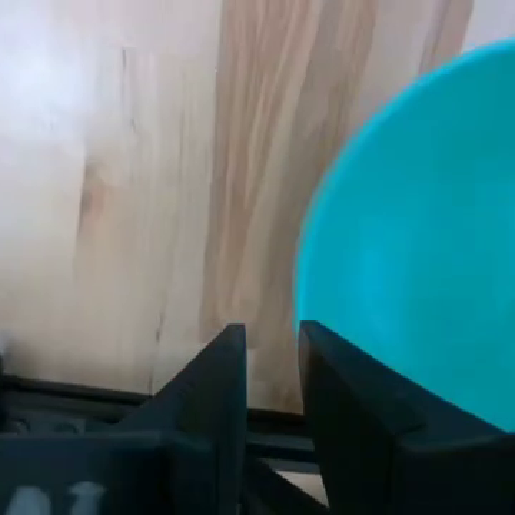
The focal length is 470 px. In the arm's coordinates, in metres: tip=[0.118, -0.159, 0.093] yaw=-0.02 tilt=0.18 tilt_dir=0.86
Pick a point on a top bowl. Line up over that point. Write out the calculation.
Top bowl: at (488, 263)
Going straight down, the gripper lands at: (224, 255)
Error right in the image ≈ 0.116 m
Error up in the image ≈ -0.002 m
Image right, in the arm's axes = (cos(yaw), sin(yaw)) = (cos(-0.02), sin(-0.02)) = (1.000, -0.020)
Image up, in the arm's axes = (-sin(yaw), cos(yaw)) = (0.020, 1.000)
Move = error right · image right + error up · image up = 0.116 · (1.000, -0.020) + (-0.002) · (0.020, 1.000) = (0.116, -0.004) m
Goal = tip + move = (0.118, -0.159) + (0.116, -0.004) = (0.234, -0.163) m
Distance to move = √(0.116² + (-0.004)²) = 0.116 m
Lined up already (within 0.02 m)? 0.116 ≥ 0.02, so no
